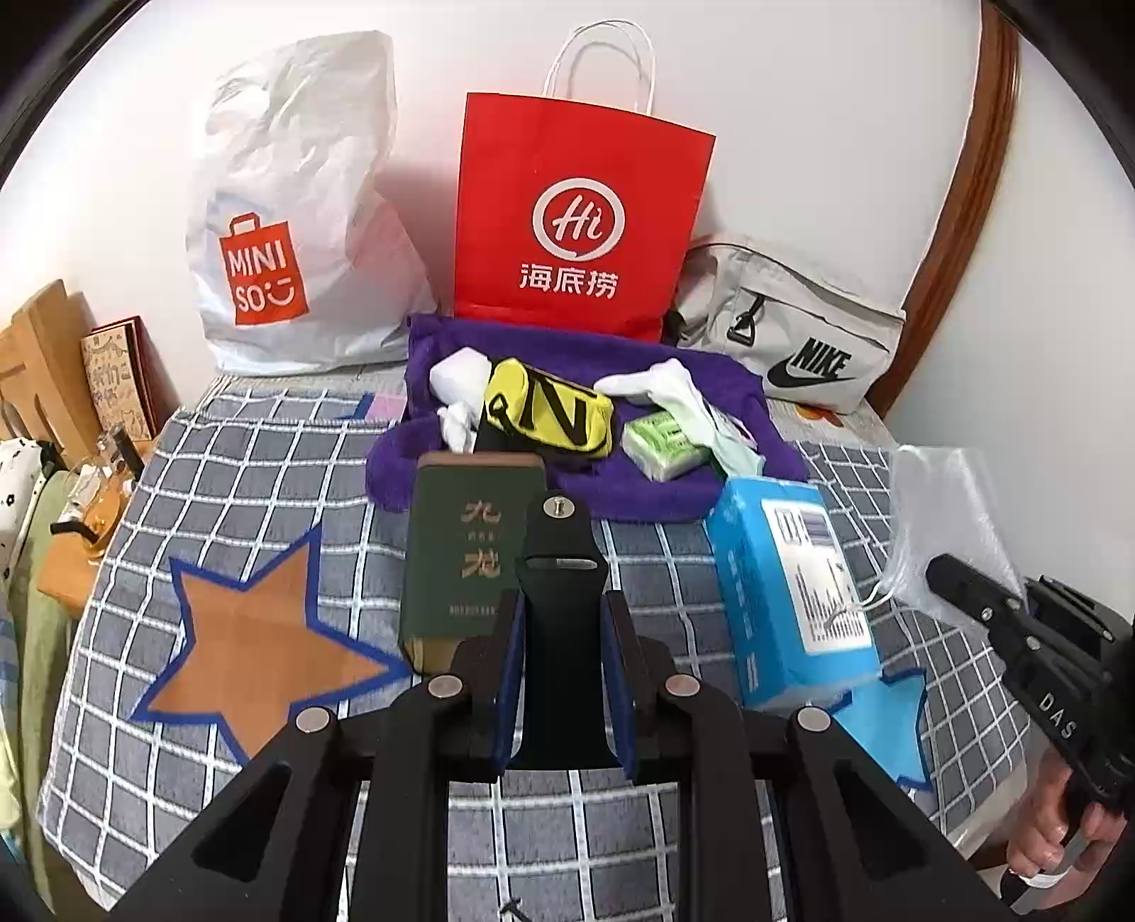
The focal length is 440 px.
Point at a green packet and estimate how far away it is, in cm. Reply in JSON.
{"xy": [664, 444], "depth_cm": 34.2}
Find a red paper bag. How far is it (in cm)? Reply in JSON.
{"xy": [579, 220], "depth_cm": 34.5}
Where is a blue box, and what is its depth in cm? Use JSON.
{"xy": [788, 582], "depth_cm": 23.8}
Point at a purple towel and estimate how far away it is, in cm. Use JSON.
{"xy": [639, 490], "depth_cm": 30.0}
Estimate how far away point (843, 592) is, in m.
0.24
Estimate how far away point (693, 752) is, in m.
0.06
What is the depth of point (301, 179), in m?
0.22
